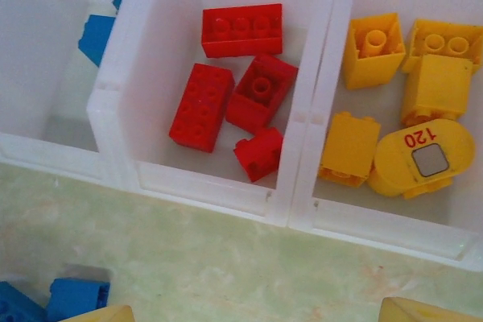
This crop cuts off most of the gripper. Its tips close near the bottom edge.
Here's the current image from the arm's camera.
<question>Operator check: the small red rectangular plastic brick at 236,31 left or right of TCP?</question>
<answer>left</answer>
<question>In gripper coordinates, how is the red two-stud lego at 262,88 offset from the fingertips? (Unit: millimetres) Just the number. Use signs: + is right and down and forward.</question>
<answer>[8, -45, 183]</answer>
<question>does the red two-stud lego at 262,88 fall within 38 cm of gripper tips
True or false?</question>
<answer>True</answer>
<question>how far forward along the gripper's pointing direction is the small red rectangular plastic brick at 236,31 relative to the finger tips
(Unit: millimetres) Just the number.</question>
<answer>206</answer>
